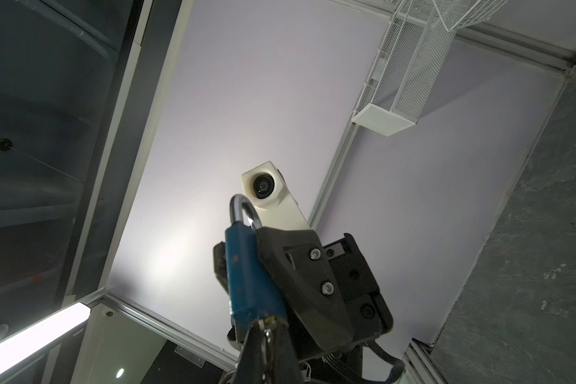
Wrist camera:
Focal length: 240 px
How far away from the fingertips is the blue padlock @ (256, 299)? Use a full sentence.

The blue padlock @ (256, 299) lies roughly 17mm from the fingertips.

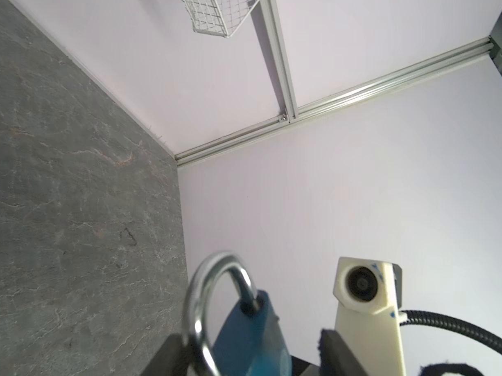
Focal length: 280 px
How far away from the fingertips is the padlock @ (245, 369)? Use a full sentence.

The padlock @ (245, 369) lies roughly 11mm from the fingertips.

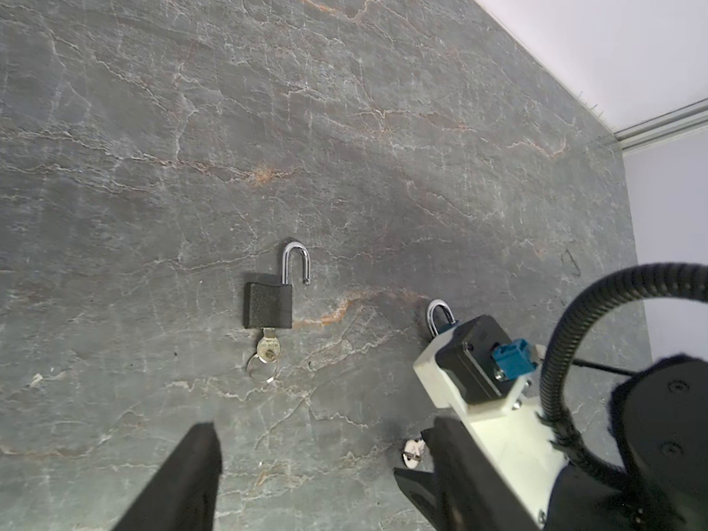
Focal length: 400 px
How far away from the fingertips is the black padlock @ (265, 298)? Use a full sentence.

The black padlock @ (265, 298) lies roughly 170mm from the fingertips.

